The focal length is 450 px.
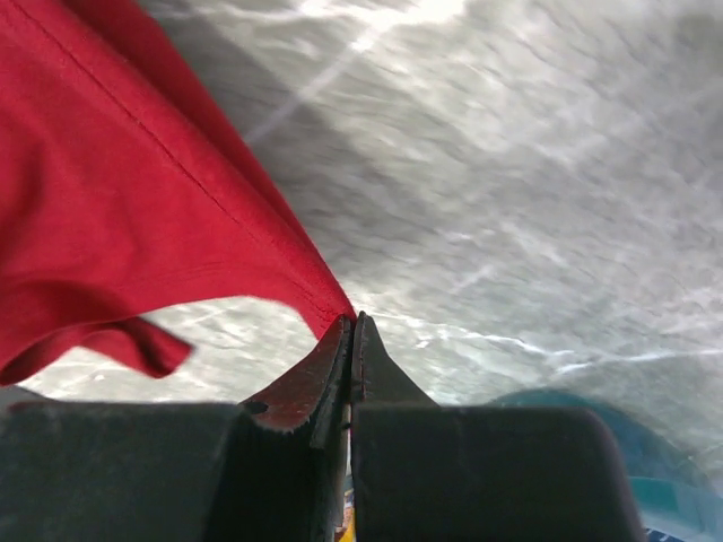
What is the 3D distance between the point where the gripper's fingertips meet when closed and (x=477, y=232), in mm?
93

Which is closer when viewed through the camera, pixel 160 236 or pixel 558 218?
pixel 558 218

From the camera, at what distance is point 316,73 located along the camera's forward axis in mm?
174

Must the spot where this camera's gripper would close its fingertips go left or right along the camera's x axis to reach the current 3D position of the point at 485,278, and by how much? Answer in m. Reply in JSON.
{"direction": "right", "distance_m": 0.065}

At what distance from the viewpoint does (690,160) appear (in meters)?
0.177

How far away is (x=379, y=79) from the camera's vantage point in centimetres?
17.3

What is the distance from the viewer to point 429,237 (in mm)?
219

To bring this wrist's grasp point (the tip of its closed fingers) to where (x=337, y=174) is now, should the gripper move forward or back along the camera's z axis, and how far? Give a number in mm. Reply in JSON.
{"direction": "forward", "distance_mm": 53}

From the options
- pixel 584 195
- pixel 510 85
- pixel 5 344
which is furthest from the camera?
pixel 5 344

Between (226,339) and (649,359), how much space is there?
0.856 ft

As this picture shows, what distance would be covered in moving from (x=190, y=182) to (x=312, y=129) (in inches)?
2.47

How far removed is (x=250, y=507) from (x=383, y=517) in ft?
0.054

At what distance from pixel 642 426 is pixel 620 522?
324 millimetres

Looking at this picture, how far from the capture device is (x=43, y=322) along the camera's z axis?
0.260 m

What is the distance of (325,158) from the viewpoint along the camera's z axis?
0.650 feet

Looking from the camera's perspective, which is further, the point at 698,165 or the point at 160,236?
the point at 160,236

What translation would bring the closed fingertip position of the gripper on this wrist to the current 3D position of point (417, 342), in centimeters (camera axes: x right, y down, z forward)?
(3.4, 2.7, 12.3)

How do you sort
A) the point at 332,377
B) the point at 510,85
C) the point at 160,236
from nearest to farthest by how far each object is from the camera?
the point at 332,377, the point at 510,85, the point at 160,236

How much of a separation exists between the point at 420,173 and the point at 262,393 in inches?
5.49

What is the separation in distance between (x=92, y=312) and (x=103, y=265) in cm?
3.5

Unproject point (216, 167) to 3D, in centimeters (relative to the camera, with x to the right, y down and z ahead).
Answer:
(-6.3, -4.1, 18.1)

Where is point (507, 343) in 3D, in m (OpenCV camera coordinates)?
(0.081, 0.044, 0.262)

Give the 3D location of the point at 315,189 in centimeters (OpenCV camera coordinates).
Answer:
(-2.6, -3.8, 20.9)

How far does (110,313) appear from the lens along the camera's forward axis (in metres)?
0.267

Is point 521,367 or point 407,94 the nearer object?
point 407,94

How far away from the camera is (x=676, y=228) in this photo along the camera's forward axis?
198 mm

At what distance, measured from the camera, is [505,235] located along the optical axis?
212 millimetres
